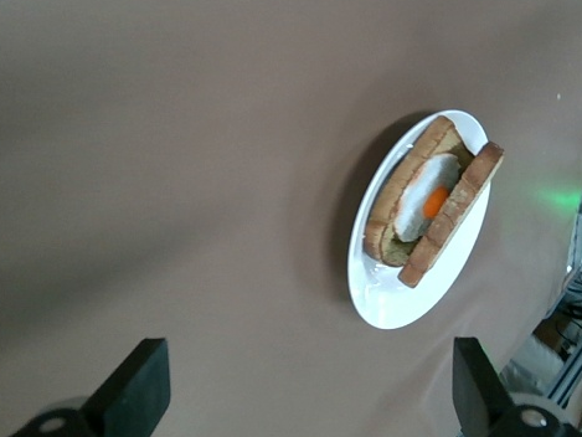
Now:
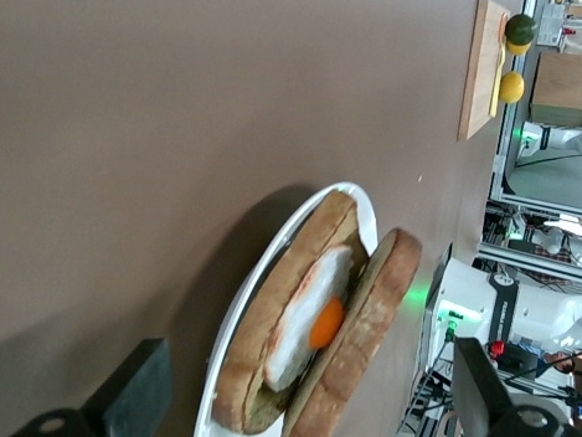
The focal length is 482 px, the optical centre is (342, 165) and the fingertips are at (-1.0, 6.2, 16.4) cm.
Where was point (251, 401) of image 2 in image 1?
[386, 244]
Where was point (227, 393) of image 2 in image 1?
[370, 236]
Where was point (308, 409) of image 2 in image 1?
[416, 249]
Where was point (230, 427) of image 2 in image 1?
[373, 257]
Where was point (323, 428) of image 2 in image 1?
[425, 261]
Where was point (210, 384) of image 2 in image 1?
[359, 229]
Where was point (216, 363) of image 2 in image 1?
[362, 219]
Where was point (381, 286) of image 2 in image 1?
[466, 179]
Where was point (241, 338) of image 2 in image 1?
[378, 206]
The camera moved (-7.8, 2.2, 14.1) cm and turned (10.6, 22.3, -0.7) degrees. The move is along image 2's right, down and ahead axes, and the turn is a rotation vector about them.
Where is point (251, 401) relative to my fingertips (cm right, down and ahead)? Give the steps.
Match in image 1: (386, 244)
Lens distortion: small
With the camera's turn undone = (386, 244) rotated by (-10.6, -22.3, 0.7) degrees = (189, 346)
Parallax in x = 189 - 251 = -62 px
Pixels from centre = 189 - 342 = -153 px
Depth = (focal length * move right - pixels from centre * move ahead) / parallax = (482 * (-7.8) - (-153) * 14.1) / (-62) = (-3759.6 - (-2157.3)) / (-62) = -1602.3 / (-62) = 25.8 cm
Right of the camera = (x - centre x) * depth / focal length = (251 - 342) * 25.8 / 482 = -4.9 cm
Down from the camera = (y - centre y) * depth / focal length = (401 - 165) * 25.8 / 482 = 12.6 cm
Offset = (right, down, depth) - fingertips = (-4.9, 12.6, 25.8) - (-1.0, 6.2, 16.4) = (-3.9, 6.4, 9.4) cm
Would the fingertips close on that exact spot? no
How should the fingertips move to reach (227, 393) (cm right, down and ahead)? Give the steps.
Match in image 1: (370, 236)
Lens distortion: small
With the camera's turn undone = (370, 236) rotated by (-10.6, -22.3, 0.7) degrees = (171, 338)
Parallax in x = 171 - 227 = -56 px
Pixels from centre = 171 - 342 = -171 px
Depth = (focal length * move right - pixels from centre * move ahead) / parallax = (482 * (-7.8) - (-171) * 14.1) / (-56) = (-3759.6 - (-2411.1)) / (-56) = -1348.5 / (-56) = 24.1 cm
Right of the camera = (x - centre x) * depth / focal length = (227 - 342) * 24.1 / 482 = -5.8 cm
Down from the camera = (y - centre y) * depth / focal length = (393 - 165) * 24.1 / 482 = 11.4 cm
Offset = (right, down, depth) - fingertips = (-5.8, 11.4, 24.1) - (-1.0, 6.2, 16.4) = (-4.8, 5.2, 7.7) cm
Would the fingertips close on that exact spot? no
